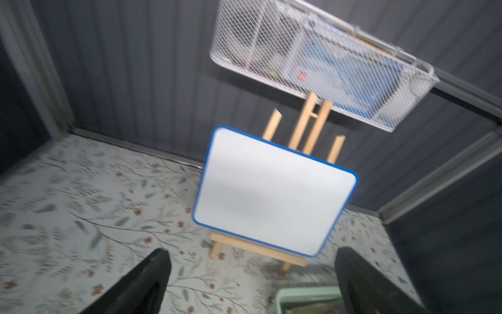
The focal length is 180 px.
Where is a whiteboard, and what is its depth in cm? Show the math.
Position in the image: (272, 195)
Edge pixels: (203, 172), (338, 216)
Apparent span = √((338 - 203)² + (216 - 172)²) = 142 px
Physical span ≈ 29.6 cm
Depth = focal length · physical span / apparent span = 180 · 29.6 / 142 = 37.5 cm
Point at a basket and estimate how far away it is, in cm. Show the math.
Position in the image: (279, 41)
Edge pixels: (218, 16), (422, 97)
Apparent span = √((422 - 218)² + (97 - 16)²) = 219 px
Physical span ≈ 39.3 cm
Depth = focal length · physical span / apparent span = 180 · 39.3 / 219 = 32.3 cm
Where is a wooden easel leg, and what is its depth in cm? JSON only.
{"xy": [217, 246], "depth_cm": 40.3}
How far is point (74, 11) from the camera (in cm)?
36.0
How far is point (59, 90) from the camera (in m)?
0.457
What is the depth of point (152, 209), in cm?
45.5
